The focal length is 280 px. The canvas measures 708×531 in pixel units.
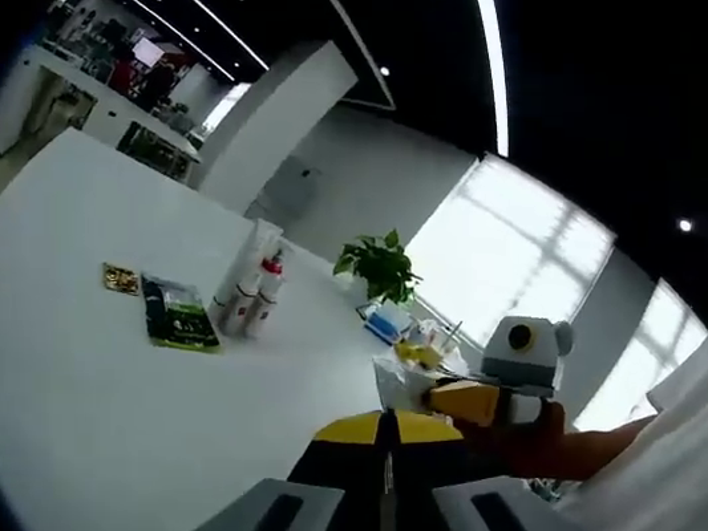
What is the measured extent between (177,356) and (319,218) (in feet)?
9.992

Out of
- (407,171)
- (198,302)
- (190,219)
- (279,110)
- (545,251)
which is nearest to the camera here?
(198,302)

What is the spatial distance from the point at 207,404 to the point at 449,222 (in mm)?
2748

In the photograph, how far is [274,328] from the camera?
0.540 meters

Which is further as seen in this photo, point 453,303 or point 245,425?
point 453,303

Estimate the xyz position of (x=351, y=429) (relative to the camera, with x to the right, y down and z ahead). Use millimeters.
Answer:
(-2, 57, 87)

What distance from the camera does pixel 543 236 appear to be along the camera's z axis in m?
2.259

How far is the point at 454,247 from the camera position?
260.8cm

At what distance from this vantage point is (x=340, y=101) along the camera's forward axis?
3.733 meters

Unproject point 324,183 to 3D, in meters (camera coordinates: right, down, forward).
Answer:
(-0.372, -1.005, 3.355)

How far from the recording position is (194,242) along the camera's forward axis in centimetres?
61.4

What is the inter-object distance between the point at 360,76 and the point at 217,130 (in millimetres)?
1818

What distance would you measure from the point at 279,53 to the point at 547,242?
15.536 ft

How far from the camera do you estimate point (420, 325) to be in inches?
49.45

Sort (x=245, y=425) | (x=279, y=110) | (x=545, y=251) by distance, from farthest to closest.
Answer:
(x=279, y=110)
(x=545, y=251)
(x=245, y=425)

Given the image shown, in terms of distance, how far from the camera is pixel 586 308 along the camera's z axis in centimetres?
190.2

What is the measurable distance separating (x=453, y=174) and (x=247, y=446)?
3.035 meters

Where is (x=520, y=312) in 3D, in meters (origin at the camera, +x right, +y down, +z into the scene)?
(1.494, 0.414, 2.195)

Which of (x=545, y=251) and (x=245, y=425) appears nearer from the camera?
(x=245, y=425)

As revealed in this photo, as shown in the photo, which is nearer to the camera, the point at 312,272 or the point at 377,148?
the point at 312,272

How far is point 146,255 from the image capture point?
40.2cm

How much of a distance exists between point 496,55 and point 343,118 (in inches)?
103.76

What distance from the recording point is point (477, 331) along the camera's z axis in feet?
7.608
